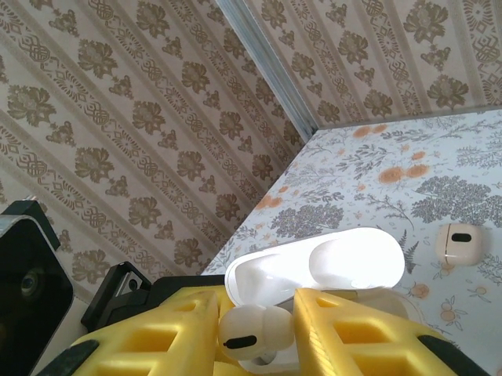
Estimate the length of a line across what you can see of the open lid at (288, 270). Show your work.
Real span ≈ 5.9 cm
Endpoints: (224, 280), (402, 253)
Apparent span = sqrt((402 - 224)^2 + (280 - 253)^2) = 180 px
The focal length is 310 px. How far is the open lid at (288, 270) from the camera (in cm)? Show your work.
Depth = focal length * real span / apparent span = 310 * 5.9 / 180 = 10.2 cm
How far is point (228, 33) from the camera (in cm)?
71.4
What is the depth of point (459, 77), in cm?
52.7
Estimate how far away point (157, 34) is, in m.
0.623
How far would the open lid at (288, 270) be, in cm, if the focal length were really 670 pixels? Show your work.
Depth = focal length * real span / apparent span = 670 * 5.9 / 180 = 22.0 cm
